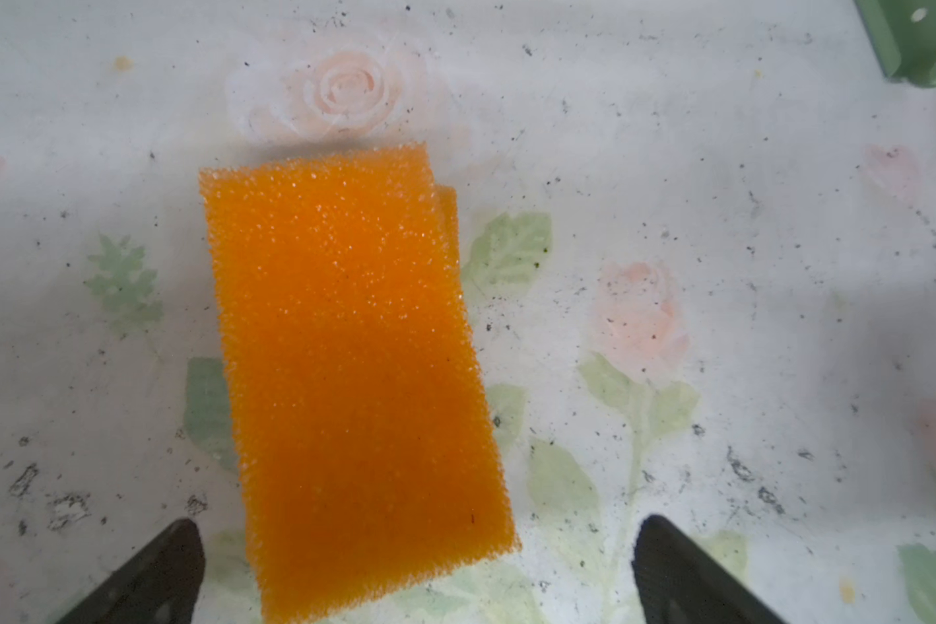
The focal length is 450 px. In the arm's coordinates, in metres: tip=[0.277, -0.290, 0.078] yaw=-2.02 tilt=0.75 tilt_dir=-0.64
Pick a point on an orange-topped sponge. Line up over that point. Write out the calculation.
Orange-topped sponge: at (365, 446)
Going straight down, the gripper lands at: (403, 527)
Gap right in the picture ~ -0.010 m
Gap up in the picture ~ 0.019 m
Picture right, in the arm's axes = (cos(yaw), sin(yaw)) = (cos(-2.02), sin(-2.02)) = (-0.434, -0.901)
Picture up, in the arm's axes = (-sin(yaw), cos(yaw)) = (0.901, -0.434)
Move = gap right * picture right + gap up * picture up = -0.010 * (-0.434, -0.901) + 0.019 * (0.901, -0.434) = (0.021, 0.001) m
Target = tip + move = (0.277, -0.290) + (0.021, 0.001) = (0.298, -0.289) m
Length of the move = sqrt(0.021**2 + 0.001**2) = 0.021 m
Lined up already (within 0.02 m)? 0.021 >= 0.02, so no
